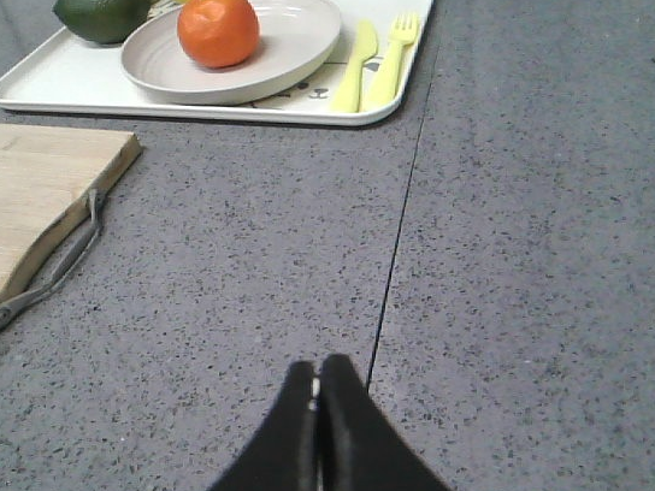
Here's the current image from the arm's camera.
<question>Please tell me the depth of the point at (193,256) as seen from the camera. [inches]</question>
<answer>The depth is 15 inches.</answer>
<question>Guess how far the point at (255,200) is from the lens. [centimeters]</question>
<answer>Its depth is about 40 centimeters.</answer>
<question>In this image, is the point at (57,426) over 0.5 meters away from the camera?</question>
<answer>No</answer>
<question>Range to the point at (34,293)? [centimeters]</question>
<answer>About 35 centimeters from the camera.</answer>
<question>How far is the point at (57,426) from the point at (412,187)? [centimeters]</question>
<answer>Just about 25 centimeters.</answer>
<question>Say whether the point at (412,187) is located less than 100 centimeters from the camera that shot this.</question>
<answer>Yes</answer>
